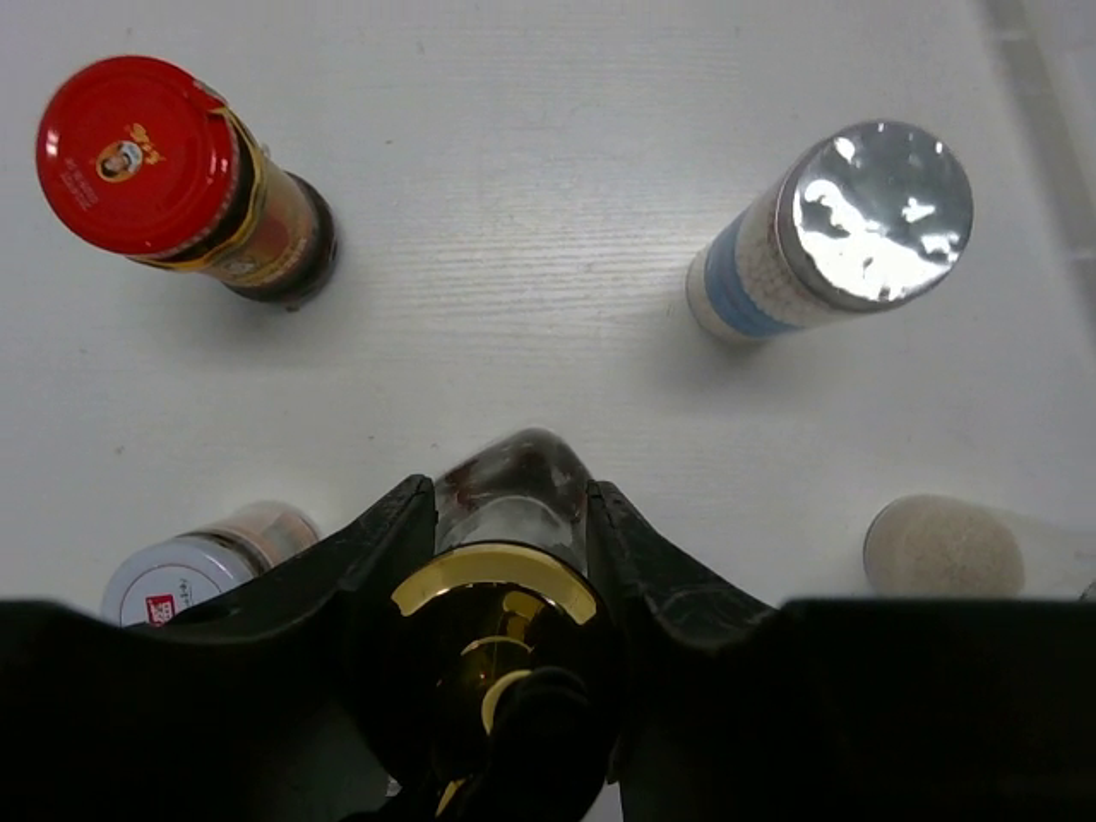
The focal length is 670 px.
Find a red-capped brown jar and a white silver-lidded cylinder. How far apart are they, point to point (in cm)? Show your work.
Red-capped brown jar: pixel (154, 172), depth ≈ 21.9 cm
White silver-lidded cylinder: pixel (862, 230), depth ≈ 20.6 cm
Difference across the image ≈ 22.7 cm
Depth difference = 21.9 − 20.6 = 1.3 cm
Distance = √(difference across the image² + depth difference²) = √(22.7² + 1.3²) = 22.7 cm
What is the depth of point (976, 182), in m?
0.352
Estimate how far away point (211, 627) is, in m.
0.068
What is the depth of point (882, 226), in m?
0.206
